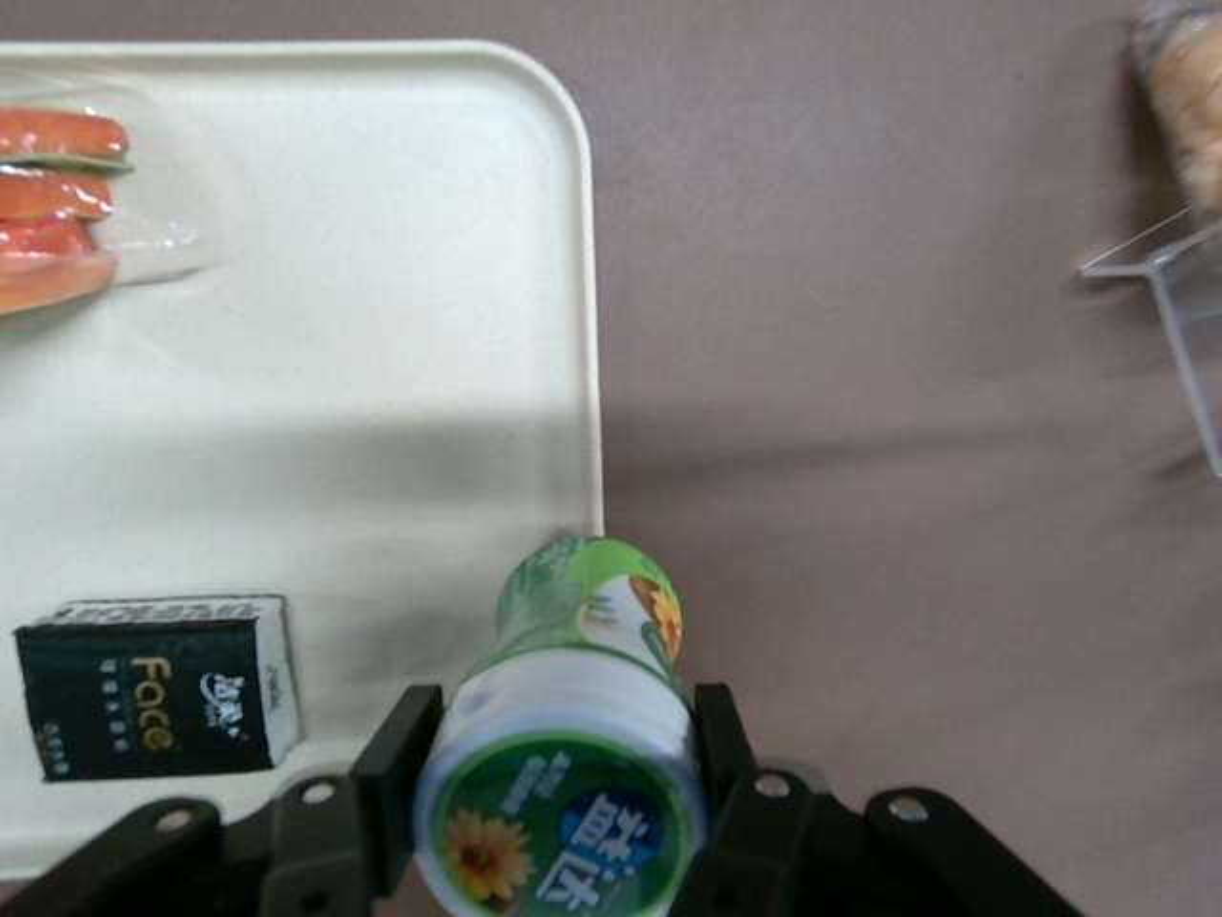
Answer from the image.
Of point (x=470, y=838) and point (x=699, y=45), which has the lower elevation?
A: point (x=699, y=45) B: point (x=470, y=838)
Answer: A
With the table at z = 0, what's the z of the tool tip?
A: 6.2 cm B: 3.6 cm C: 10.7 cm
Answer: C
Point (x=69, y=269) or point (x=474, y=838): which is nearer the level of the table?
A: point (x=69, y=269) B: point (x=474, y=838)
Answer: A
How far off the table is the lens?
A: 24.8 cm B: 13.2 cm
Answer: A
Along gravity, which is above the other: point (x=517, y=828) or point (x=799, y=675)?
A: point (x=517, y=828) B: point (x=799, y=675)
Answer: A
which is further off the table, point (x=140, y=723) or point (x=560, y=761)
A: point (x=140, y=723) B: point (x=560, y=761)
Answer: B
